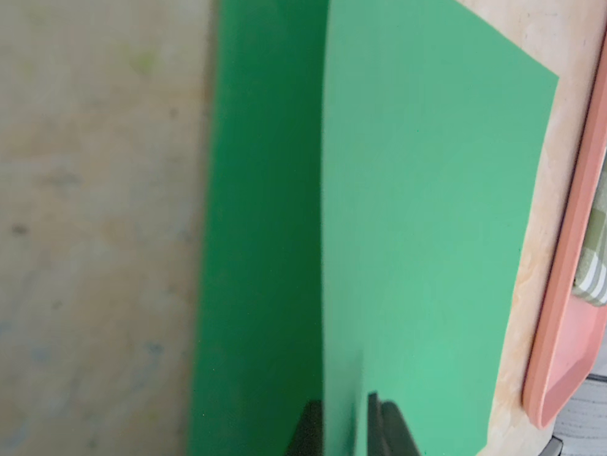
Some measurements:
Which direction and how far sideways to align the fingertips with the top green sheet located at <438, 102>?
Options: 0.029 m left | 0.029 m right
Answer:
0.029 m right
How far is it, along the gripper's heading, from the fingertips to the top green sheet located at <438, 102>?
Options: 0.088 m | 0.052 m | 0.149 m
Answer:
0.052 m
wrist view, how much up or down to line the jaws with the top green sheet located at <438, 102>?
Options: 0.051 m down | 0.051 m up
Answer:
0.051 m up
